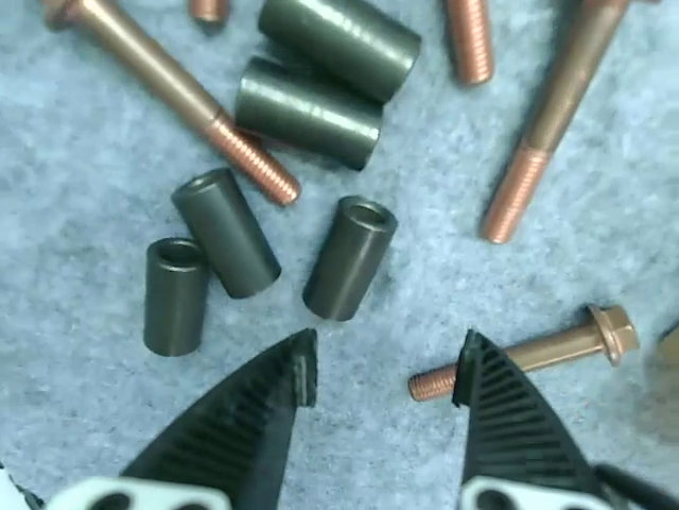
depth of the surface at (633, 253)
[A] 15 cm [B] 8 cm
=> A
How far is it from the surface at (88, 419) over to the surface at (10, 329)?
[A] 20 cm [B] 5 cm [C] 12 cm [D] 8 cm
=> B
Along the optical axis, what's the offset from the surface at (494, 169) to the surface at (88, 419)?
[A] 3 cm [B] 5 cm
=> B
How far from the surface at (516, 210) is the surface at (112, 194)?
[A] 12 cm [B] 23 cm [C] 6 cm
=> A
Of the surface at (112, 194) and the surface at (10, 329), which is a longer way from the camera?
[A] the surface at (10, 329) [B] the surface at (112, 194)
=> A
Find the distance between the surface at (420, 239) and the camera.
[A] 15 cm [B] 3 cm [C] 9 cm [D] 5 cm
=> A
